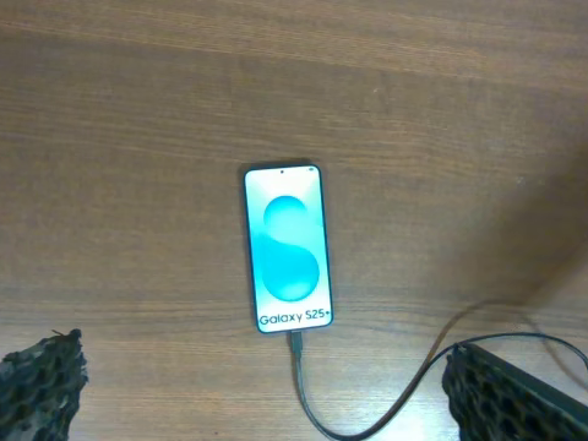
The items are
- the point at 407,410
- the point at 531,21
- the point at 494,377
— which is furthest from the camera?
the point at 531,21

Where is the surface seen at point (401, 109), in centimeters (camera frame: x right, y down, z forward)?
(11.0, -11.4, 41.6)

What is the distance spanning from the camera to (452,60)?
0.427 metres

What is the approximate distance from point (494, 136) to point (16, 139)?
0.475m

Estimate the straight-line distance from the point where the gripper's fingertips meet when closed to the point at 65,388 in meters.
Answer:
0.050

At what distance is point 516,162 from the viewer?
0.440m

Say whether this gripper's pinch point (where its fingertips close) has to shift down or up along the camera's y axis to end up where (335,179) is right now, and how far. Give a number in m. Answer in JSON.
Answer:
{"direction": "up", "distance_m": 0.075}

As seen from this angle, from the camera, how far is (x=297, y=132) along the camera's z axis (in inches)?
15.56

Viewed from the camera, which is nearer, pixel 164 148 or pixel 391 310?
pixel 164 148

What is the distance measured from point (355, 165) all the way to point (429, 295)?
0.155 meters

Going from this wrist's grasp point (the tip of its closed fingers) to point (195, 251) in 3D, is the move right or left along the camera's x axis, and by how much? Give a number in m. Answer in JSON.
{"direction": "left", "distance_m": 0.088}

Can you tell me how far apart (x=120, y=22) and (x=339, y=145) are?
240mm

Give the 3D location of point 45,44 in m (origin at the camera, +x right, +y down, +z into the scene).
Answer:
(-0.229, -0.162, 0.351)

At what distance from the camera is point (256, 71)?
1.273 ft

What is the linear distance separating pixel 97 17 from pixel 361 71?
0.260 metres

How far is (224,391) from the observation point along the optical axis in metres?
0.381

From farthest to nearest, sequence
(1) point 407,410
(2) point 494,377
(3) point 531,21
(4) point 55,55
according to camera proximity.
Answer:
(3) point 531,21 > (1) point 407,410 > (4) point 55,55 > (2) point 494,377

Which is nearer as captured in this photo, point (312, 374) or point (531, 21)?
point (312, 374)

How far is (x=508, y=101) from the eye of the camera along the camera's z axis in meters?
0.439

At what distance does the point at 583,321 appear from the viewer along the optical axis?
0.455m

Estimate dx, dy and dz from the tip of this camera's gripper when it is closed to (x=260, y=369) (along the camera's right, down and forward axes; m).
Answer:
(-0.027, 0.112, 0.293)

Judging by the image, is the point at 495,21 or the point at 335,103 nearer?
the point at 335,103

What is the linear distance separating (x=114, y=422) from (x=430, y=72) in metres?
0.467

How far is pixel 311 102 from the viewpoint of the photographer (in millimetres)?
398

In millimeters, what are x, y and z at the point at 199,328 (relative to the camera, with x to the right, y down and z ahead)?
(-91, 104, 376)

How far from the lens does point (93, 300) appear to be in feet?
1.176

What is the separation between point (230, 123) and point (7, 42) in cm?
21.4
